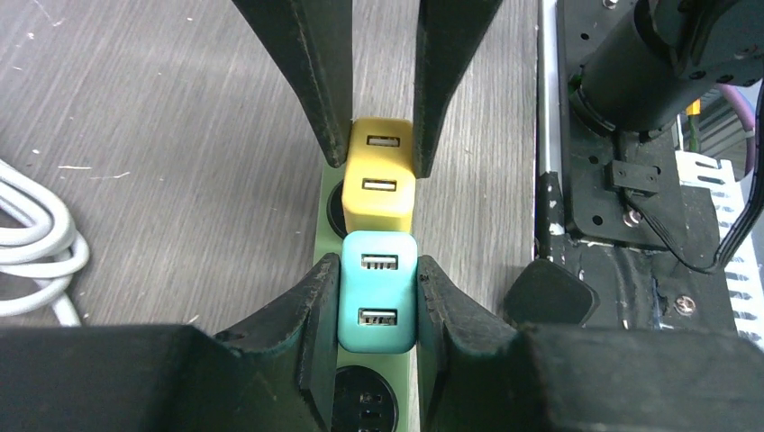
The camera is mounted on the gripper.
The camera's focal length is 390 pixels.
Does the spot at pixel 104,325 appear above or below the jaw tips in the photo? below
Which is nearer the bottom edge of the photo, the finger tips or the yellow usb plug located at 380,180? the finger tips
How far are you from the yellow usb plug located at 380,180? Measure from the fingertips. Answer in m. ~0.033 m
